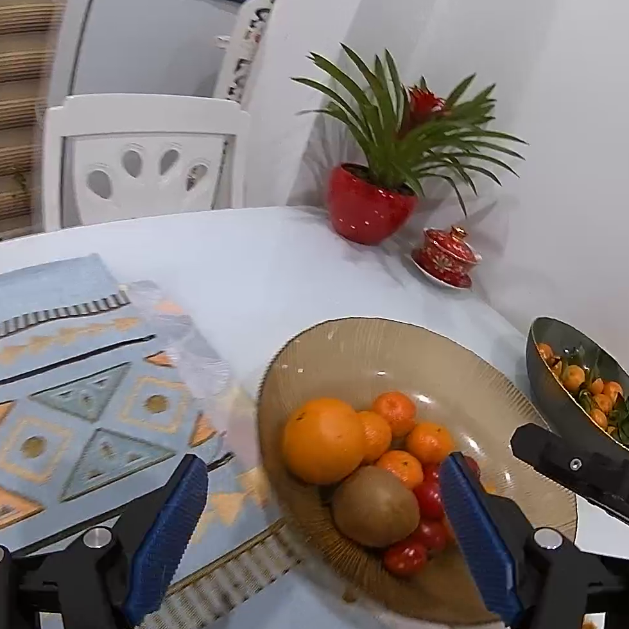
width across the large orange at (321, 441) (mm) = 54
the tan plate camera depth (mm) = 346
